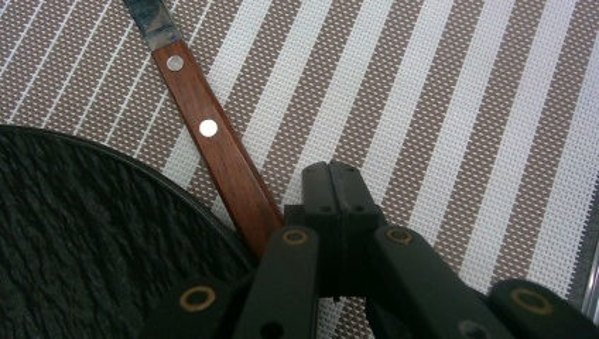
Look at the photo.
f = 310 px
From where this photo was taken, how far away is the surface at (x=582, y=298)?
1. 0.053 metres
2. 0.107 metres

2

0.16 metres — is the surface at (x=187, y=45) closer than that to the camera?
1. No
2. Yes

2

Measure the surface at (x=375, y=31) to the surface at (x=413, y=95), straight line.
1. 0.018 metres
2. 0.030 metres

2

